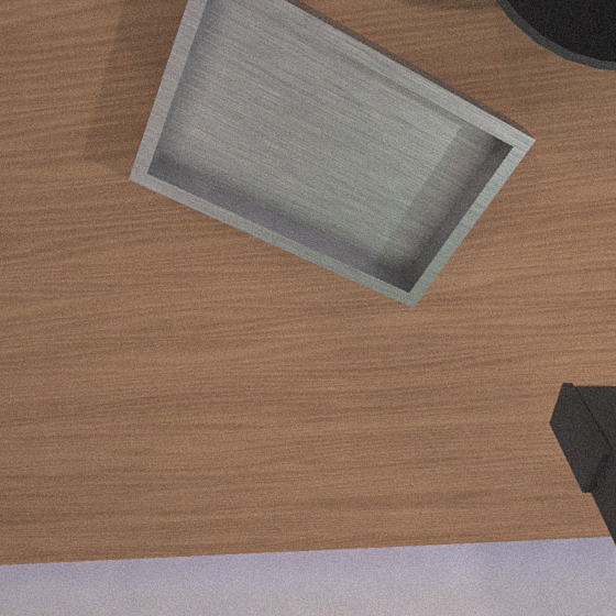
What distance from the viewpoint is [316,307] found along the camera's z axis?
357 millimetres

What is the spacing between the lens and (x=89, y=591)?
0.547 m

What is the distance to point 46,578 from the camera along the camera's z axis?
56.5cm

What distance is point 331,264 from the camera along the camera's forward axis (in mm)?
312

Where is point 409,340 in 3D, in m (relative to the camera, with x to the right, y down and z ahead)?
(0.065, 0.021, 0.368)

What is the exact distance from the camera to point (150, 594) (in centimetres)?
53.6

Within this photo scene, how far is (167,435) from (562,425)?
374 mm

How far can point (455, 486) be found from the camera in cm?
44.6

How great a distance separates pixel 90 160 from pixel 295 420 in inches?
8.65

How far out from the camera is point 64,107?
0.294 metres

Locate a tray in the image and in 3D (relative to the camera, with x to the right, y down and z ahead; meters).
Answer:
[322, 143], at (0.008, -0.085, 0.296)

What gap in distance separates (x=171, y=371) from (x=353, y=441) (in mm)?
142

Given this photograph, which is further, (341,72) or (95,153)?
(95,153)

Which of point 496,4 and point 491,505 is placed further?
point 491,505

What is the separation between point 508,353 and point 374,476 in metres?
0.146

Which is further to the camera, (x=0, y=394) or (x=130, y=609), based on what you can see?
(x=130, y=609)

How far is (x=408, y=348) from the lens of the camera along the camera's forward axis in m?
0.372

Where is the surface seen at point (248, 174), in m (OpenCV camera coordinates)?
(-0.032, -0.072, 0.307)
